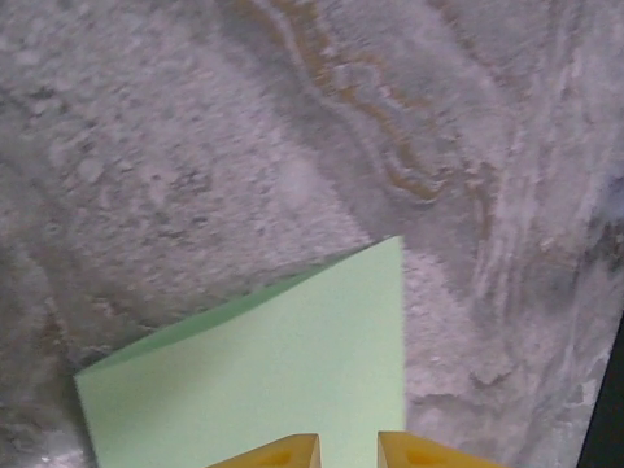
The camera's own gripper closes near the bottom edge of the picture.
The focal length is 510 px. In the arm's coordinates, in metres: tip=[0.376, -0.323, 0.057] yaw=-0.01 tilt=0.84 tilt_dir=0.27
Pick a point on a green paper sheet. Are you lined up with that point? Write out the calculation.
Green paper sheet: at (301, 357)
Going straight down, the gripper lands at: (224, 390)
Offset right in the image: about 0.024 m
Offset up in the image: about 0.001 m
Image right, in the arm's axes = (cos(yaw), sin(yaw)) = (cos(-0.01), sin(-0.01)) = (1.000, -0.010)
Image up, in the arm's axes = (-sin(yaw), cos(yaw)) = (0.010, 1.000)
Move = offset right * image right + offset up * image up = 0.024 * (1.000, -0.010) + 0.001 * (0.010, 1.000) = (0.024, 0.001) m
Goal = tip + move = (0.376, -0.323) + (0.024, 0.001) = (0.400, -0.322) m
Distance to move = sqrt(0.024^2 + 0.001^2) = 0.024 m
Lined up (within 0.02 m)? 0.024 >= 0.02, so no
